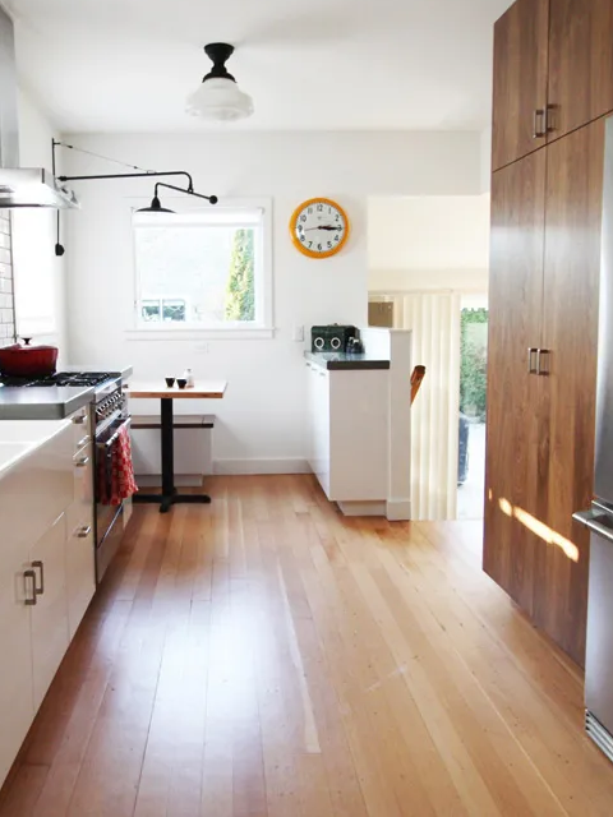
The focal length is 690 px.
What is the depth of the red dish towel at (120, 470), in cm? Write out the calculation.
Endpoints: (123, 424), (122, 502)
Physical size ≈ 36.7 cm
Size in the image = √((123 − 122)² + (502 − 424)²) = 78 px
Distance = focal length × physical size / size in the image = 690 × 36.7 / 78 = 324.7 cm
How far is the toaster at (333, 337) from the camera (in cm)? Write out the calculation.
Endpoints: (310, 338), (361, 338)
Physical size ≈ 38.4 cm
Size in the image = 361 − 310 = 51 px
Distance = focal length × physical size / size in the image = 690 × 38.4 / 51 = 519.5 cm
